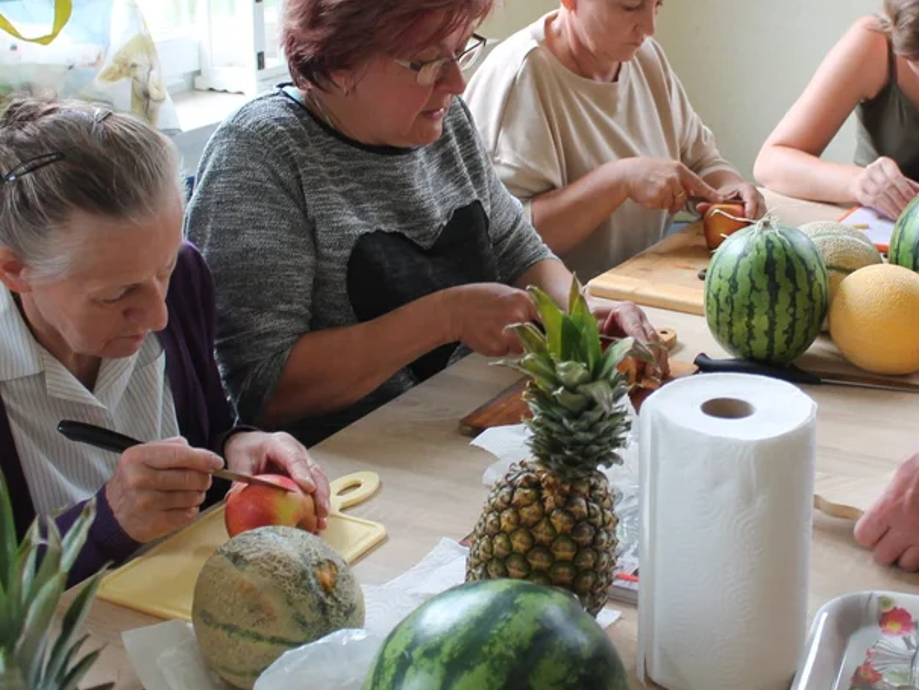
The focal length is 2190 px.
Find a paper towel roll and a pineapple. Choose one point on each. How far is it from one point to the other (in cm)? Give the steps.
Paper towel roll: pixel (724, 537), depth ≈ 169.0 cm
Pineapple: pixel (563, 461), depth ≈ 188.5 cm
Offset across the image ≈ 13.4 cm
Depth offset = 188.5 − 169.0 = 19.5 cm
Straight-line distance = √(offset across the image² + depth offset²) = √(13.4² + 19.5²) = 23.7 cm
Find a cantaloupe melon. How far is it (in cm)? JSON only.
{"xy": [270, 599], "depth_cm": 171.6}
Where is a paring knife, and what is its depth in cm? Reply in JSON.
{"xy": [816, 378], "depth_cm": 235.8}
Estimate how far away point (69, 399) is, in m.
2.06
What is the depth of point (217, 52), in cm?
351.5
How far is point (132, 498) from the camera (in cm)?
189.9
